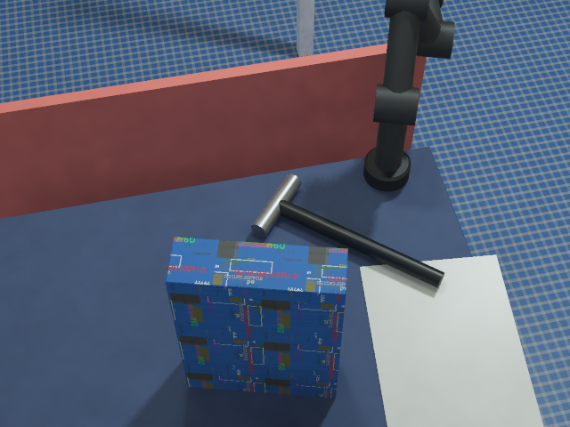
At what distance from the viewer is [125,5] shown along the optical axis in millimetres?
3024

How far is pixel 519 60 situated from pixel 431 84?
304 mm

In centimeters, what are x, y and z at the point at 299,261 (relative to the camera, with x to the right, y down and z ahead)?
(1.7, 5.5, 104.2)

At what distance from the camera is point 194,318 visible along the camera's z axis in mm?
1093

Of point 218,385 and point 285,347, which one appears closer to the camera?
point 285,347

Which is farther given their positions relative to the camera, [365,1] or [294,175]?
[365,1]

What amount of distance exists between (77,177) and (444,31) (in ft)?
2.103

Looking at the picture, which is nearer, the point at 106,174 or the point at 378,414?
the point at 378,414

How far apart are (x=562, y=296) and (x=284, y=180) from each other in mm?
1223

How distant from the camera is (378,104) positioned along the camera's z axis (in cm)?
130.4

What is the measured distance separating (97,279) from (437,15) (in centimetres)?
64.5

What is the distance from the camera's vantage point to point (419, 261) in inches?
52.79

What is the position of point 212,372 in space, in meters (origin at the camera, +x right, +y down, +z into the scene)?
(-0.096, 0.210, 1.210)

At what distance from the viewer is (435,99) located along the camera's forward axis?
278.0cm

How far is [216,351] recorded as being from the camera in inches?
45.65

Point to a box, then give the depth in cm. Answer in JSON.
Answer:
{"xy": [258, 315], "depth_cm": 107.2}

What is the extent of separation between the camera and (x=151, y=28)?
2.963 meters

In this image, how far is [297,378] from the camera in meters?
1.204
